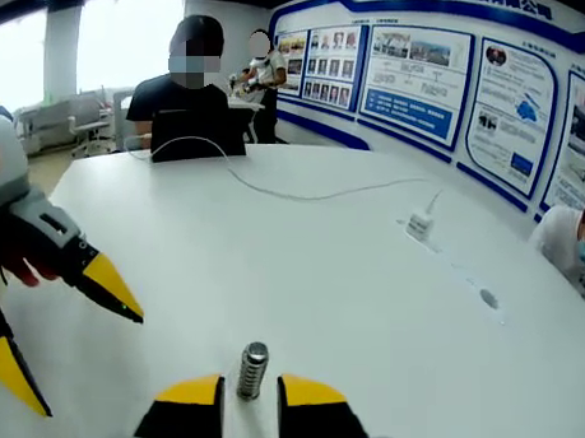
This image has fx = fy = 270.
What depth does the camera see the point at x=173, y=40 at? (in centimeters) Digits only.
65.2
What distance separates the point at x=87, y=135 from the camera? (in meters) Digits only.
2.845
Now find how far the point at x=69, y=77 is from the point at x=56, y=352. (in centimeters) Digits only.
467.7
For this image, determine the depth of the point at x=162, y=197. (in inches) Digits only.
15.1
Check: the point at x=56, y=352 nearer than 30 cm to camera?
Yes
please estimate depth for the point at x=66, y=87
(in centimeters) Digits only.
268.2
